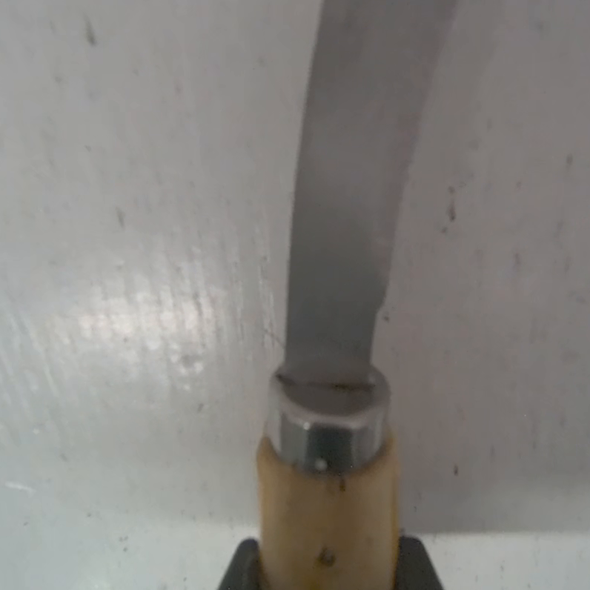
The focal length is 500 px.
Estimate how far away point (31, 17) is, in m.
0.066
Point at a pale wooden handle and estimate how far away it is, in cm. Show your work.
Location: (329, 517)
Endpoints: (261, 572), (394, 570)
Size in the image = sqrt((394 - 261)**2 + (572 - 570)**2) = 133 px
True size ~ 1.9 cm
Distance = focal length * true size / size in the image = 500 * 1.9 / 133 = 7.1 cm
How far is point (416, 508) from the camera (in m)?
0.096
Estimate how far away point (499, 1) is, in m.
0.065
